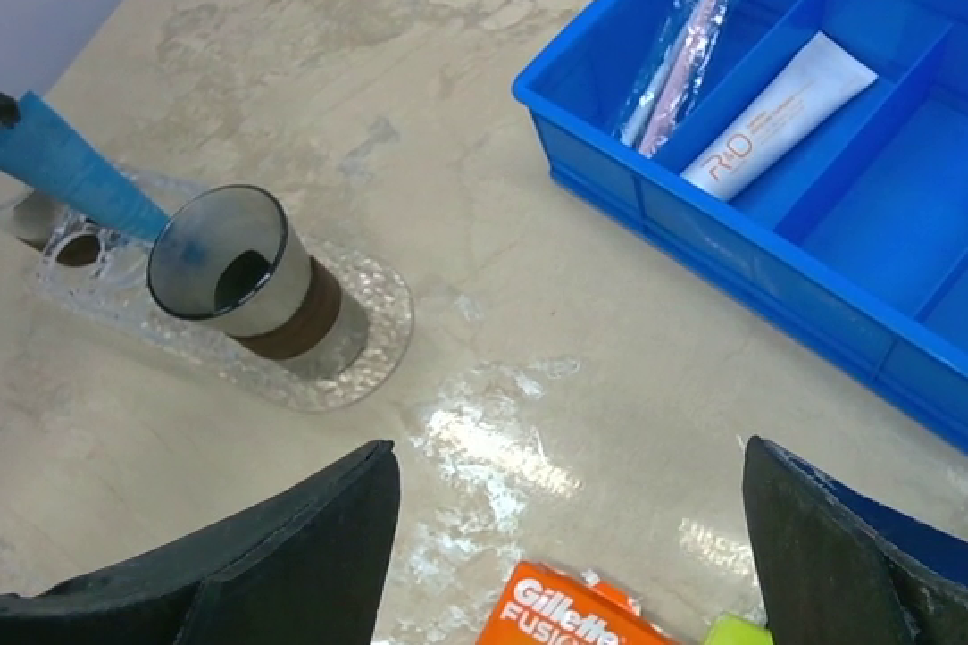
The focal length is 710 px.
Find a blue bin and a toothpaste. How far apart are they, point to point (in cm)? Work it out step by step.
Blue bin: pixel (940, 242), depth ≈ 40.5 cm
Toothpaste: pixel (820, 81), depth ≈ 44.4 cm
Difference across the image ≈ 12.3 cm
Depth difference = 44.4 - 40.5 = 3.9 cm
Distance = √(difference across the image² + depth difference²) = √(12.3² + 3.9²) = 12.9 cm
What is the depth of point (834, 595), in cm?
9.6
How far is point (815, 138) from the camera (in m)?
0.45
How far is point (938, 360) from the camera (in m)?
0.30
